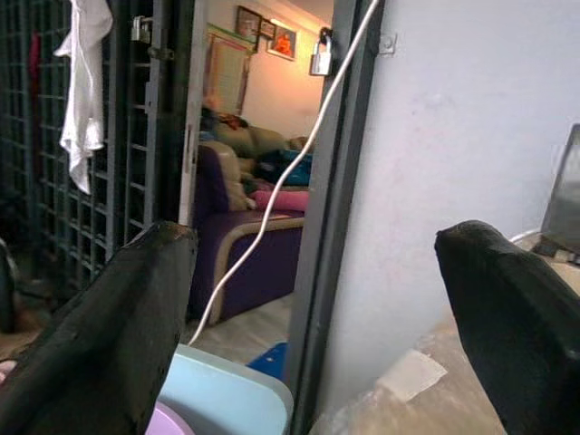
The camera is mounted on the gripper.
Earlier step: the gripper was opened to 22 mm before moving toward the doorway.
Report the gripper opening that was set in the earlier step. 22 mm
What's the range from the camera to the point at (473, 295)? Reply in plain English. Roughly 0.083 meters from the viewpoint.
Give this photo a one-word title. Doorway
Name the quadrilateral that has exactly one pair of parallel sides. A trapezoid (trapezium)
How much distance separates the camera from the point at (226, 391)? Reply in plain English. 0.460 meters from the camera.
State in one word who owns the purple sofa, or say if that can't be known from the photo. Unknown
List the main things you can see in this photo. Metal gate, padlocks, white cable, sofa, cloth, framed pictures
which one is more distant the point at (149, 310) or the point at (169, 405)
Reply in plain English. The point at (169, 405) is farther.
